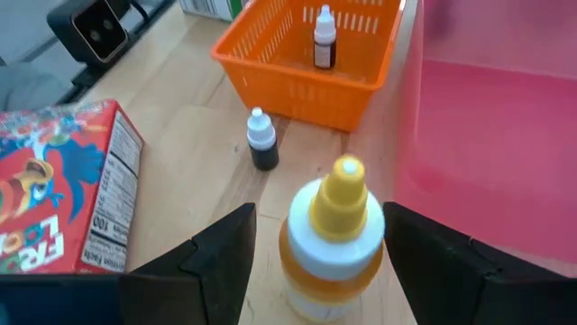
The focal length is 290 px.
Question: If pixel size alone were used to judge real size, would that method overestimate or underestimate the yellow cap at 337,212 relative to the white cap at 261,135?
Answer: overestimate

Question: If a sensor reports each object's distance from the lens in meters, which reading would be higher, the yellow cap at 337,212 or the white cap at 261,135?
Answer: the white cap

Question: If the robot must leave behind whichever item appears nearer the top of the photo, which of the white cap at 261,135 or the yellow cap at 337,212 does it take?
Answer: the yellow cap

